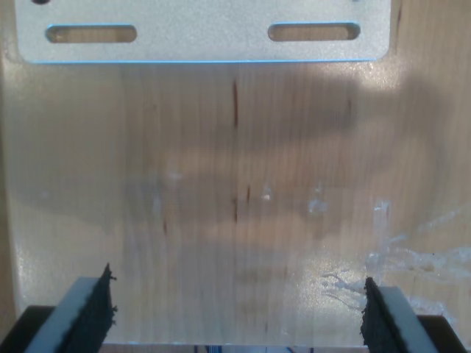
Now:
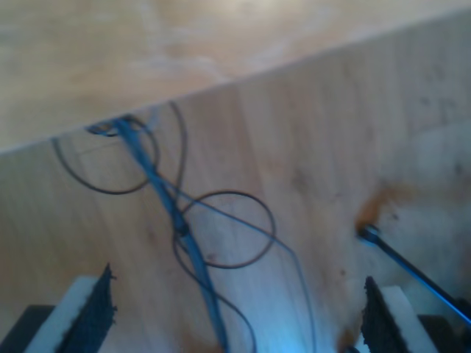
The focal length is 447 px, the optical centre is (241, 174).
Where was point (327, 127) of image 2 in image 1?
out of view
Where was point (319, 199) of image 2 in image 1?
out of view
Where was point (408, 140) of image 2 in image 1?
out of view
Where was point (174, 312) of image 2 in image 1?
out of view
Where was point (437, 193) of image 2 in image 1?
out of view
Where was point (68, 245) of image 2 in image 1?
out of view
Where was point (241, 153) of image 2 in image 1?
out of view
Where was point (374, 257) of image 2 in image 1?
out of view
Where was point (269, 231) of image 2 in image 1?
out of view
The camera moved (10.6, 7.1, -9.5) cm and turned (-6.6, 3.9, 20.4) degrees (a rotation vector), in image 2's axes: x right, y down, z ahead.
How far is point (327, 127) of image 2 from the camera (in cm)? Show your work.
Match in image 1: out of view, so can't triangulate
Depth ≈ 33.9 cm
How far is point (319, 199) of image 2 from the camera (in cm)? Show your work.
Match in image 1: out of view, so can't triangulate
Depth ≈ 35.7 cm
